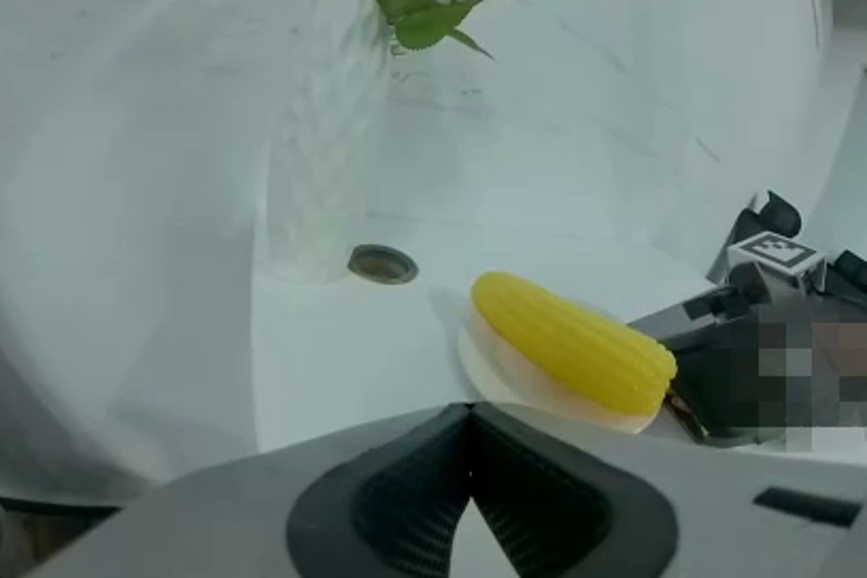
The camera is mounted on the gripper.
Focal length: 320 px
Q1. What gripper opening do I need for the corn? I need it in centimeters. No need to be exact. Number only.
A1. 5

